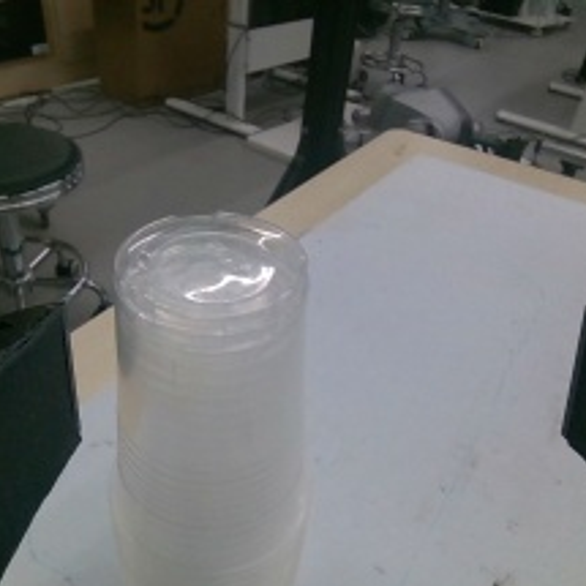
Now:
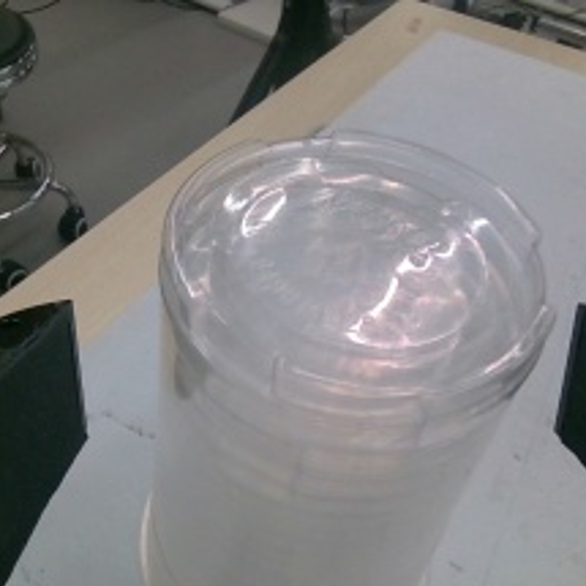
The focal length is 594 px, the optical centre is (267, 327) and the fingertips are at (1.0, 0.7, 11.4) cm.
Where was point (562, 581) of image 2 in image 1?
out of view
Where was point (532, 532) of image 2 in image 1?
[448, 548]
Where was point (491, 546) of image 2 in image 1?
[411, 556]
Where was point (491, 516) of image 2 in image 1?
[415, 533]
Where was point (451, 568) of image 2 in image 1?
[374, 570]
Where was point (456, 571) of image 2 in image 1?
[379, 573]
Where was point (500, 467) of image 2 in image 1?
[427, 496]
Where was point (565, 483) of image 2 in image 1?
[482, 511]
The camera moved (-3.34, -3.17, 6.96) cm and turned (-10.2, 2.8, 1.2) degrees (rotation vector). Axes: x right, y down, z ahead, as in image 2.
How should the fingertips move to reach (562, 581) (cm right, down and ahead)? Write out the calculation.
In image 1: out of view, so can't triangulate
Depth ≈ 23.6 cm
Right of the camera = (x − centre x) × depth ÷ focal length = (562 − 267) × 23.6 ÷ 594 = 11.7 cm
Down from the camera = (y − centre y) × depth ÷ focal length = (581 − 327) × 23.6 ÷ 594 = 10.1 cm
From the fingertips = (right, down, depth) − fingertips = (11.7, 10.1, 23.6) − (1.0, 0.7, 11.4) = (10.7, 9.4, 12.2) cm
Between the fingers? no
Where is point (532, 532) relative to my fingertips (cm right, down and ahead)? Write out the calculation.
In image 1: (448, 548)
Lens distortion: small
With the camera's turn undone = (448, 548) rotated by (10.2, -2.8, -1.2) degrees = (412, 429)
Disparity in x = 412 − 532 = -120 px
Pixels from centre = 412 − 267 = 145 px
Depth = (focal length × move right − pixels from centre × move ahead) ÷ disparity = (594 × (-3.34) − 145 × 6.96) ÷ (-120) = (-1983.96 − 1009.2) ÷ (-120) = -2993.16 ÷ (-120) = 24.9 cm
Right of the camera = (x − centre x) × depth ÷ focal length = (532 − 267) × 24.9 ÷ 594 = 11.1 cm
Down from the camera = (y − centre y) × depth ÷ focal length = (532 − 327) × 24.9 ÷ 594 = 8.6 cm
From the fingertips = (right, down, depth) − fingertips = (11.1, 8.6, 24.9) − (1.0, 0.7, 11.4) = (10.1, 7.9, 13.5) cm
Between the fingers? no
